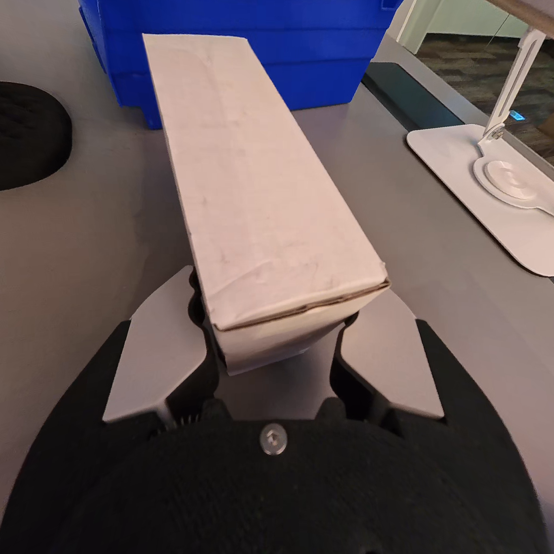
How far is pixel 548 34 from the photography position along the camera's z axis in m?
0.175

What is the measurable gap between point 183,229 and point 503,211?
1.091 feet

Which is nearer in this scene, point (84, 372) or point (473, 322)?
point (84, 372)

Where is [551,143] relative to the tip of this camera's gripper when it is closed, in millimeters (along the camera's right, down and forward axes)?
(2397, -1157, 1881)

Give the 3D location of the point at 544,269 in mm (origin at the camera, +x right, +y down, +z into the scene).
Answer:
(257, -7, 223)

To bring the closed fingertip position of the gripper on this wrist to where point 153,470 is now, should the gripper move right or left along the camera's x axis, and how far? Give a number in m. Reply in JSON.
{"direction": "left", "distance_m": 0.023}

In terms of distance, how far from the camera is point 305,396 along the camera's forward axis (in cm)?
14.6

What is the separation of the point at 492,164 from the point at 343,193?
0.205 meters

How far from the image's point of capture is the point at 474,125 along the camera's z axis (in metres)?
0.341

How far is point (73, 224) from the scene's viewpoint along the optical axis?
6.96 inches

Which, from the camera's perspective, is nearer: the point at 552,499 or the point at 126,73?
the point at 552,499

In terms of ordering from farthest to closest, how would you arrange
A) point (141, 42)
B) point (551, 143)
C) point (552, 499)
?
point (551, 143) > point (141, 42) > point (552, 499)

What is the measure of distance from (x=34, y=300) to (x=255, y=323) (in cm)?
17.3

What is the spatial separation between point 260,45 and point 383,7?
0.512 feet

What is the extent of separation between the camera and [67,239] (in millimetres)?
170

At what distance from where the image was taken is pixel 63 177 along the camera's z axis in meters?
0.195

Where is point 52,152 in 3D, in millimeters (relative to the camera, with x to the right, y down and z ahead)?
(-186, -103, 192)

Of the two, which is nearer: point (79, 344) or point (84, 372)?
point (84, 372)

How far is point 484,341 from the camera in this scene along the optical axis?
182 millimetres

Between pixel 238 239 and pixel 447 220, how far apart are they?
26.1 centimetres

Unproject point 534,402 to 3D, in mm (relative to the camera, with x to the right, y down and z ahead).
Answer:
(183, 89, 165)

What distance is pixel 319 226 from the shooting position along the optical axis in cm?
7.2

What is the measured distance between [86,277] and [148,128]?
173 millimetres

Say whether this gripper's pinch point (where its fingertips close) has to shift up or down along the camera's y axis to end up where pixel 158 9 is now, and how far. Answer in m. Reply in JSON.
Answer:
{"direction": "up", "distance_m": 0.186}

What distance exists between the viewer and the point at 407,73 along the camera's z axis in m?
0.402

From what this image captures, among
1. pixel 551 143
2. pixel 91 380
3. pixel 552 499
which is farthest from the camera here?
pixel 551 143

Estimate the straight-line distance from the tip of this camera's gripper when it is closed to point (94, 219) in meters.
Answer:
0.151
